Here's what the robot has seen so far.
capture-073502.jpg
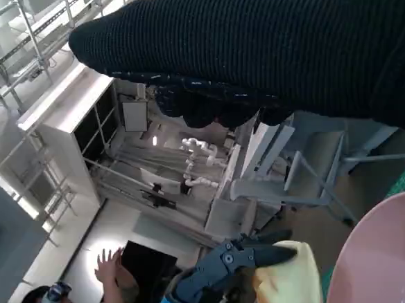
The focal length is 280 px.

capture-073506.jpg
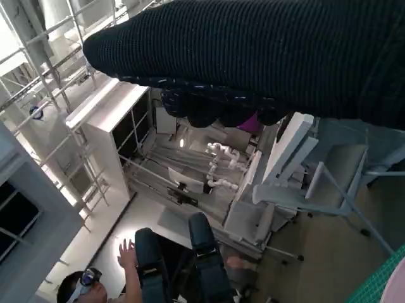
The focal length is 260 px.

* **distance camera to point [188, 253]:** 370 centimeters.
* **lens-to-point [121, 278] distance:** 384 centimeters.
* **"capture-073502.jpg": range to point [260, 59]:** 9 centimeters.
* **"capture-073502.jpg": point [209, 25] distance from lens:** 9 centimeters.
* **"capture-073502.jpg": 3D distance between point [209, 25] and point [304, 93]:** 4 centimeters.
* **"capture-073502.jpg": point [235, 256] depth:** 26 centimeters.
